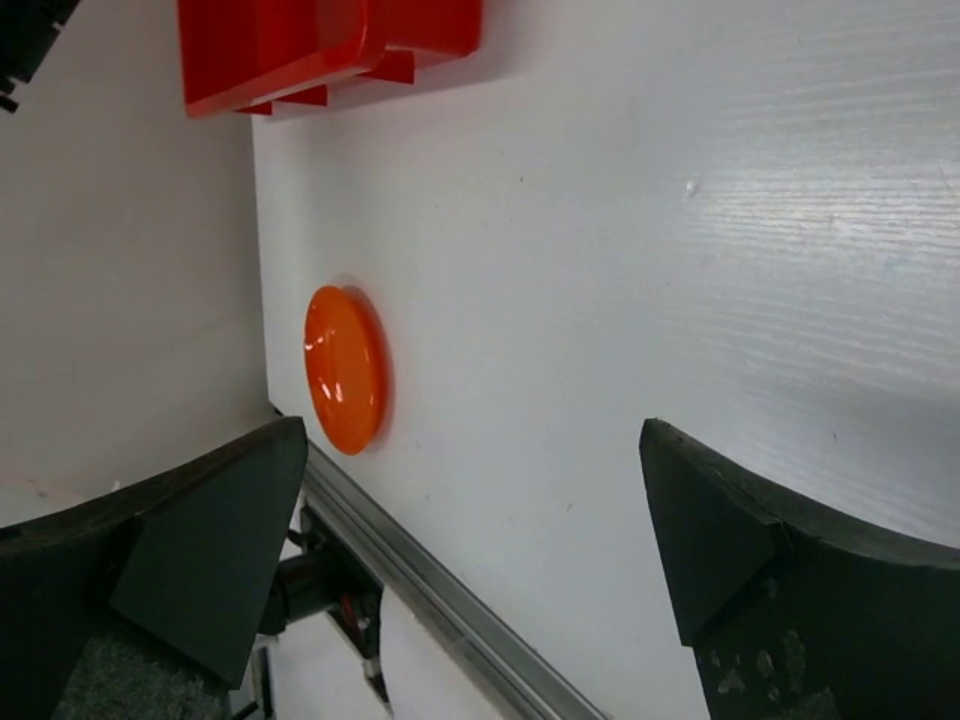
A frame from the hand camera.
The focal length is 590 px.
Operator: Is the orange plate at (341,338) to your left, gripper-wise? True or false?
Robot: true
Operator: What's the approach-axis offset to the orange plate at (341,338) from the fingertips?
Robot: 26.7 centimeters
